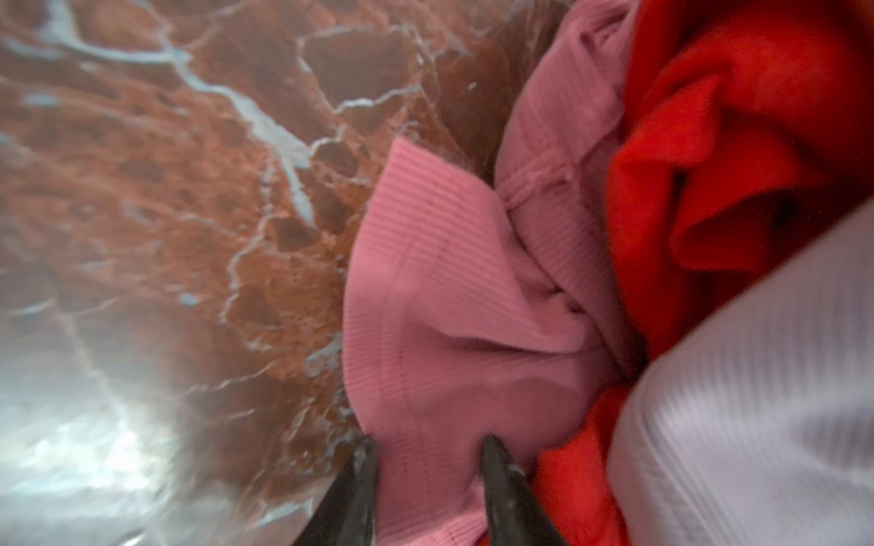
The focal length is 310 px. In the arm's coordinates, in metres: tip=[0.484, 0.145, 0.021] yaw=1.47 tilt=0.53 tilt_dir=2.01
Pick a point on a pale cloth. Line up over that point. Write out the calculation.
Pale cloth: pixel (757, 401)
Going straight down, the gripper lands at: (422, 450)
Error right in the image ≈ 0.034 m
Error up in the image ≈ 0.039 m
Image right, in the arm's axes = (cos(yaw), sin(yaw)) = (cos(1.47), sin(1.47)) = (0.101, 0.995)
Image up, in the arm's axes = (-sin(yaw), cos(yaw)) = (-0.995, 0.101)
Move = error right × image right + error up × image up = 0.034 × (0.101, 0.995) + 0.039 × (-0.995, 0.101) = (-0.035, 0.038) m
Target = tip + move = (0.484, 0.145) + (-0.035, 0.038) = (0.449, 0.183) m
Length of the move = √((-0.035)² + 0.038²) = 0.052 m
Lined up already (within 0.02 m)? 0.052 ≥ 0.02, so no
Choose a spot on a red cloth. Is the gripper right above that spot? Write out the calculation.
Red cloth: pixel (733, 141)
Going straight down, the gripper lands at: (422, 450)
Error right in the image ≈ 0.029 m
Error up in the image ≈ 0.078 m
Image right, in the arm's axes = (cos(yaw), sin(yaw)) = (cos(1.47), sin(1.47)) = (0.101, 0.995)
Image up, in the arm's axes = (-sin(yaw), cos(yaw)) = (-0.995, 0.101)
Move = error right × image right + error up × image up = 0.029 × (0.101, 0.995) + 0.078 × (-0.995, 0.101) = (-0.075, 0.037) m
Target = tip + move = (0.484, 0.145) + (-0.075, 0.037) = (0.409, 0.182) m
Length of the move = √((-0.075)² + 0.037²) = 0.084 m
Lined up (within 0.02 m)? 0.084 ≥ 0.02, so no
